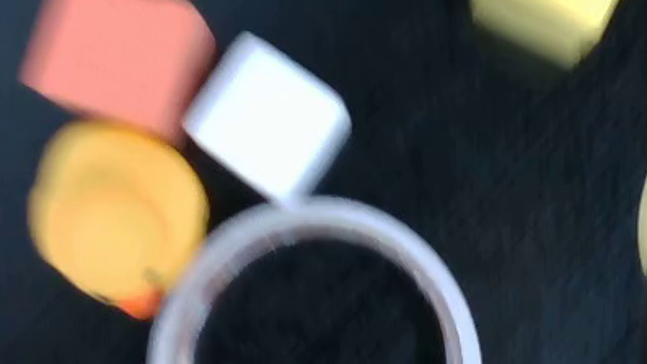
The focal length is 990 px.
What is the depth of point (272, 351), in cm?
30.0
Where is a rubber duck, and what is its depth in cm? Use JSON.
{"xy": [119, 208], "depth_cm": 28.0}
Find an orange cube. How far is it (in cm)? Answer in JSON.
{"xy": [113, 44], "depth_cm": 28.4}
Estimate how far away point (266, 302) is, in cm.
30.3
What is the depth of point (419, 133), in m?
0.315
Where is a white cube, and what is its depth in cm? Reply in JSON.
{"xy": [266, 119], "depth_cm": 28.8}
